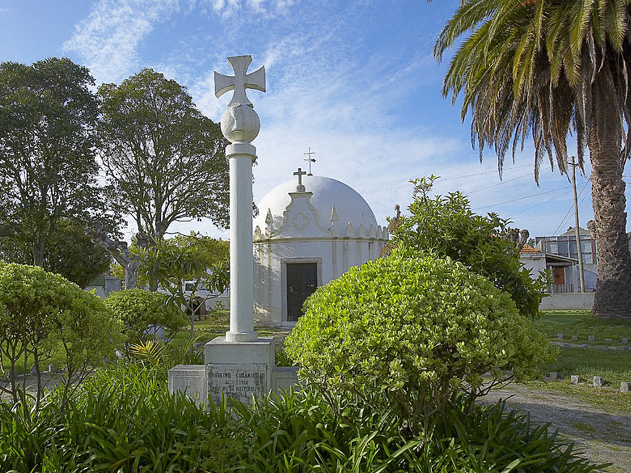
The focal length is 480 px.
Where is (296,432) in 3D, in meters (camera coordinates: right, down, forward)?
(-0.16, 1.60, 3.93)

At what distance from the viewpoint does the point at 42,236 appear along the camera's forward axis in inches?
707

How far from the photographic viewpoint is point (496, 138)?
1369 centimetres

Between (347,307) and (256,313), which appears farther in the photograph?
(256,313)

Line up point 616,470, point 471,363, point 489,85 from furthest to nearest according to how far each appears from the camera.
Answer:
point 489,85, point 616,470, point 471,363

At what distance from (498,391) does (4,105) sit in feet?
57.9

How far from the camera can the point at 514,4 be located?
35.6ft

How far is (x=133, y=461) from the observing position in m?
3.79

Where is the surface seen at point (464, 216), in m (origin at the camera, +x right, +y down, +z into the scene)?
(1.76, -0.24, 5.66)

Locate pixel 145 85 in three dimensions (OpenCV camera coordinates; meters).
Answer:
(-7.53, -6.69, 21.38)

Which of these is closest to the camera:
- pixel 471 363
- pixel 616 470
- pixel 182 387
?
pixel 471 363

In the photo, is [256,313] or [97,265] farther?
[97,265]

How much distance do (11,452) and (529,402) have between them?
640 cm

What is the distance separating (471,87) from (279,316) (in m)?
10.3

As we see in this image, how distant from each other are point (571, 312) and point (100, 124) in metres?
21.9

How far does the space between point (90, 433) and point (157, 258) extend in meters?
6.88

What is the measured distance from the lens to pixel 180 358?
21.6 feet

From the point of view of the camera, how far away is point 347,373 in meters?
3.56

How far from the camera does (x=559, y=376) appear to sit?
8555 mm

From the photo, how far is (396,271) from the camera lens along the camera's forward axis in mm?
4090

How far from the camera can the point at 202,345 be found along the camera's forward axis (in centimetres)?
1182

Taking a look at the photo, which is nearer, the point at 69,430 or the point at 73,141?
the point at 69,430

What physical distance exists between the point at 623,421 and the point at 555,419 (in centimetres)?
82
